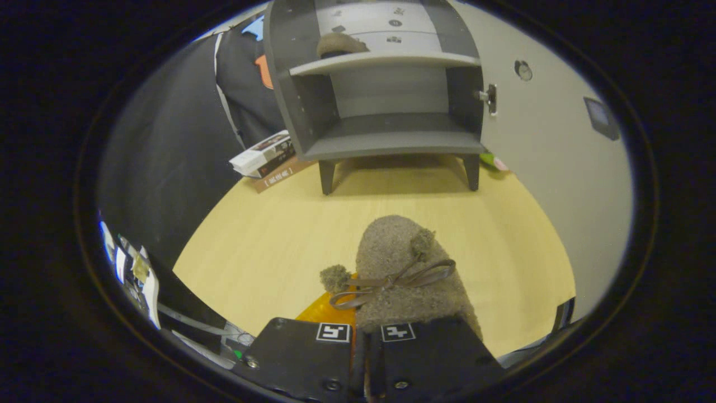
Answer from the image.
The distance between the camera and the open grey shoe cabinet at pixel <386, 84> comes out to 16.5 inches.
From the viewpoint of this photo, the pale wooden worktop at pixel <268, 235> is 14.2 inches away.
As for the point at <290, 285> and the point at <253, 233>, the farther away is the point at <253, 233>.
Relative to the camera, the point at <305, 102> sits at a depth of 12.6 inches.
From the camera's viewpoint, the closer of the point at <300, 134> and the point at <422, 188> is the point at <300, 134>.
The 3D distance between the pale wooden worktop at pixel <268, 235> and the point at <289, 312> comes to 8.2 inches.
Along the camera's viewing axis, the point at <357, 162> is 21.6 inches out.
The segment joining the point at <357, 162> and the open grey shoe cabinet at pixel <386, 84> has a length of 12.0 inches.
